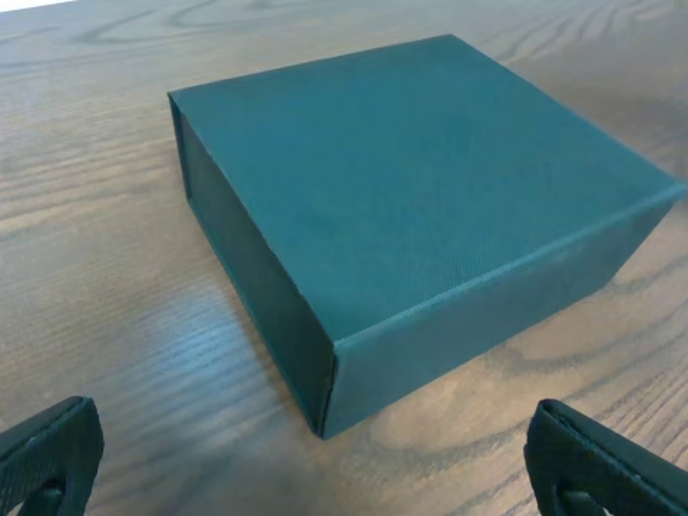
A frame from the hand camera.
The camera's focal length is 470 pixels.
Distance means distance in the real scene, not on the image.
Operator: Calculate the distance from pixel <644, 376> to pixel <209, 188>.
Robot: 25.4cm
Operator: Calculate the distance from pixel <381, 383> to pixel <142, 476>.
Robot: 11.1cm
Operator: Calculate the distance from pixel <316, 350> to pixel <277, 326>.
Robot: 4.2cm
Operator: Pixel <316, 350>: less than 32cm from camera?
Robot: yes
